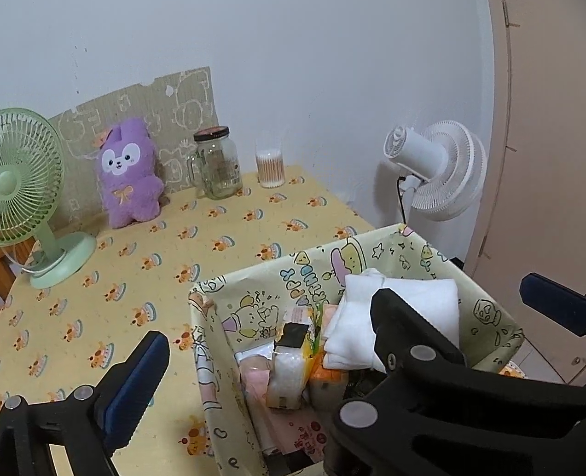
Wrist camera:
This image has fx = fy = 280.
The distance from the surface at <179, 259> to the surface at <107, 43> is 0.503 m.
In this image, the depth of the surface at <179, 259> is roughly 0.400 m.
The camera sees the surface at <413, 409> at a depth of 0.052 m.
Comparing the surface at <433, 94> with the surface at <475, 261>, the nearer to the camera is the surface at <433, 94>.
Straight-line distance, the surface at <456, 62> to the surface at <433, 94>: 0.183 m.
Measured in 3D, the distance from the surface at <413, 409> to the surface at <187, 44> is 0.675 m.
Of the surface at <456, 62> and the surface at <187, 44>, the one nearer the lens is the surface at <187, 44>.
The camera is separated from the surface at <107, 43> by 0.398 m.
